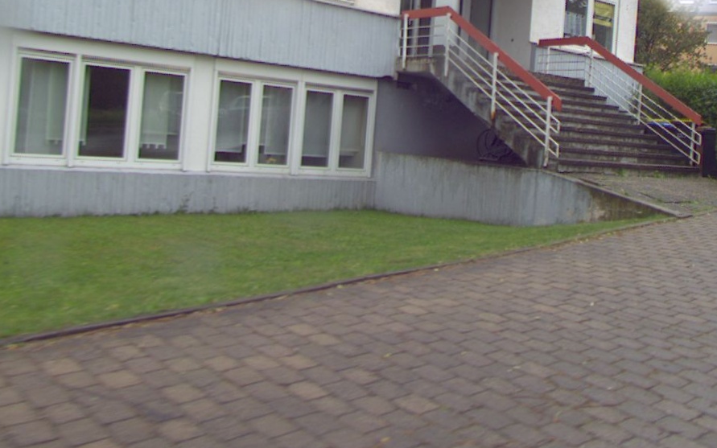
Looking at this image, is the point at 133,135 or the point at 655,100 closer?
the point at 133,135

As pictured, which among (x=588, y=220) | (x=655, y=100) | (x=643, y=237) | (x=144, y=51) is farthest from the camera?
(x=655, y=100)

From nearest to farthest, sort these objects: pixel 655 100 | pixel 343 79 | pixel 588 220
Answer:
1. pixel 588 220
2. pixel 343 79
3. pixel 655 100

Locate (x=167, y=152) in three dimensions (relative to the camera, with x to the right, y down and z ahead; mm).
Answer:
(-3339, -1215, 14057)

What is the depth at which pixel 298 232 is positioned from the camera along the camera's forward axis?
9.68 m

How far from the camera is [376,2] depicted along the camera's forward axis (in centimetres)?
1476

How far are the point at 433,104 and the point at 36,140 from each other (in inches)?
300

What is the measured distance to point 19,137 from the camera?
11658mm

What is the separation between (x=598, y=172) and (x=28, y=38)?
8677 mm

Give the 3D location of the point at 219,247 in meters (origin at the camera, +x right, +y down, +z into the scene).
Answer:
(-1.43, 0.22, 8.35)

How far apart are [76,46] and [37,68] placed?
2.14 feet

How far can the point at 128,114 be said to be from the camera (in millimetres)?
12307

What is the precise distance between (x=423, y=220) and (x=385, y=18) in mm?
4646

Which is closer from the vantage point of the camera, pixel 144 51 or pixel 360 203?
pixel 144 51

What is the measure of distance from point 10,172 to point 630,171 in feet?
31.1

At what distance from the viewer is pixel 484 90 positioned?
13388 millimetres

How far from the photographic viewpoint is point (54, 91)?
464 inches

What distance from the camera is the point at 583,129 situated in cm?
1363

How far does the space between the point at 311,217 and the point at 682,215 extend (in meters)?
5.09

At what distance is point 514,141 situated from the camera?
12.7 metres

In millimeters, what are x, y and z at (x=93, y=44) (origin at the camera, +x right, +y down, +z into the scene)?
(-3944, -2572, 11769)

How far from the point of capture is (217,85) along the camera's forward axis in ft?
43.0
